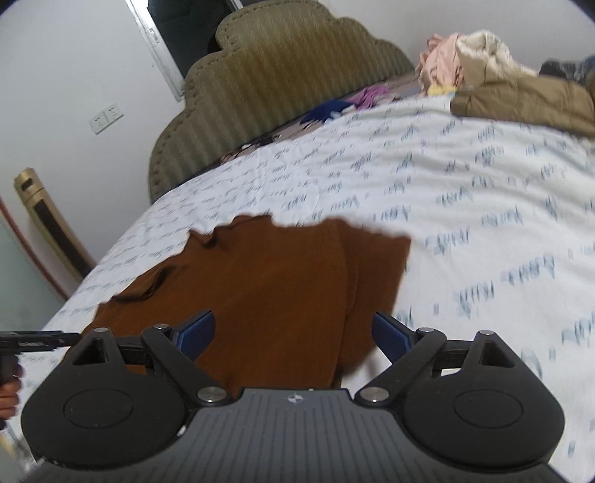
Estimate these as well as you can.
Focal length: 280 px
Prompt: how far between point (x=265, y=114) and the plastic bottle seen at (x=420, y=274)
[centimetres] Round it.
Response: no plastic bottle in this image

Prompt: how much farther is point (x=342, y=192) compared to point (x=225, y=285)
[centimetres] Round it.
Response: 7

